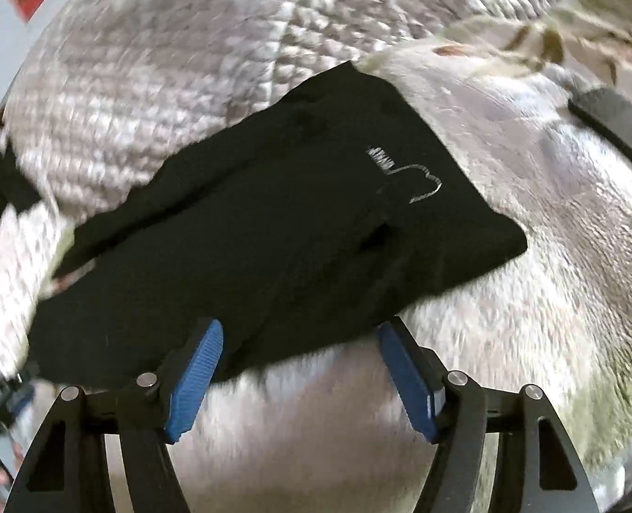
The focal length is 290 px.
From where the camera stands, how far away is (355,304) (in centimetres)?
12.5

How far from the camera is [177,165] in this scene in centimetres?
35.0

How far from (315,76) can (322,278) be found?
315mm

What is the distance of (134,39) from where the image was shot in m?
0.30

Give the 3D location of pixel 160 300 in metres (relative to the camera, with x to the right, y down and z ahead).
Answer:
(-0.115, 0.034, 0.188)

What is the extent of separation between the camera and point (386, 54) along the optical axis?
0.29 metres

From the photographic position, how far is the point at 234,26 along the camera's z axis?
0.30m

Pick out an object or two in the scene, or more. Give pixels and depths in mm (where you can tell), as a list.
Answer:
- small white printed logo (408, 175): 164 mm
- pants (283, 235): 172 mm
- dark strap (621, 133)
- fleece blanket (556, 309)

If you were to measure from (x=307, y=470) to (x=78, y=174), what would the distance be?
0.63 metres

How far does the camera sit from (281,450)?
104 millimetres

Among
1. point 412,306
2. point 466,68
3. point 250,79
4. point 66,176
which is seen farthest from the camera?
point 66,176

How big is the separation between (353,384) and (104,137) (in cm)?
56.6

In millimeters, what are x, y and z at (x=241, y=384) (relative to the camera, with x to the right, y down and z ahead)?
(-37, 66, 133)

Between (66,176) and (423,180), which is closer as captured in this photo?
(423,180)

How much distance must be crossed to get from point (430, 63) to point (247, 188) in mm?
239

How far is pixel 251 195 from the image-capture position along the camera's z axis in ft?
0.73

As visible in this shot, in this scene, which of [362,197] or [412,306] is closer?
[412,306]

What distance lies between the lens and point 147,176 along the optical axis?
448 millimetres
